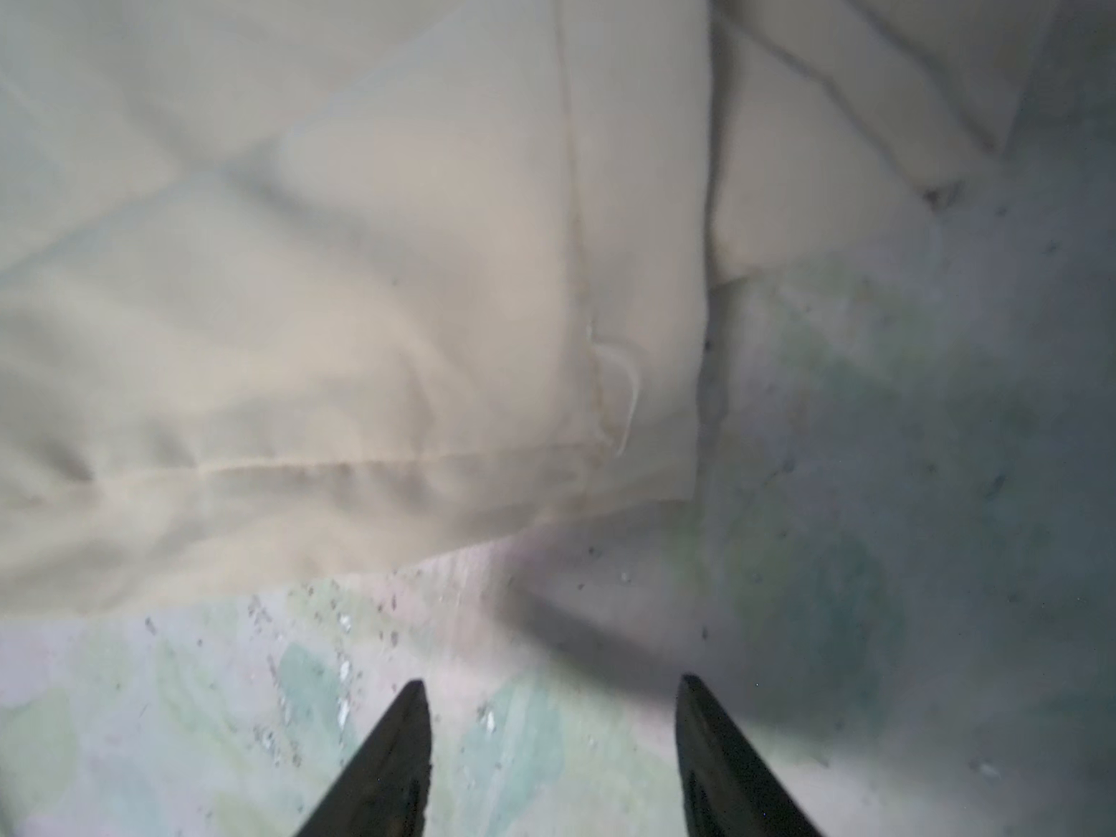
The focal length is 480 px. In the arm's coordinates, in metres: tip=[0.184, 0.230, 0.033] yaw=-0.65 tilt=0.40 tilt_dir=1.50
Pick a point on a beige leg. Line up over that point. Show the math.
Beige leg: at (293, 312)
Spot straight below the gripper: (559, 635)
Gap right in the image ≈ -0.053 m
Gap up in the image ≈ 0.069 m
Image right, in the arm's axes = (cos(yaw), sin(yaw)) = (cos(-0.65), sin(-0.65)) = (0.796, -0.605)
Image up, in the arm's axes = (-sin(yaw), cos(yaw)) = (0.605, 0.796)
Move = gap right * image right + gap up * image up = -0.053 * (0.796, -0.605) + 0.069 * (0.605, 0.796) = (0.000, 0.087) m
New position = tip + move = (0.184, 0.230) + (0.000, 0.087) = (0.184, 0.317) m
Length of the move = sqrt(0.000^2 + 0.087^2) = 0.087 m
Lined up before the move (within 0.02 m)? 0.087 >= 0.02, so no
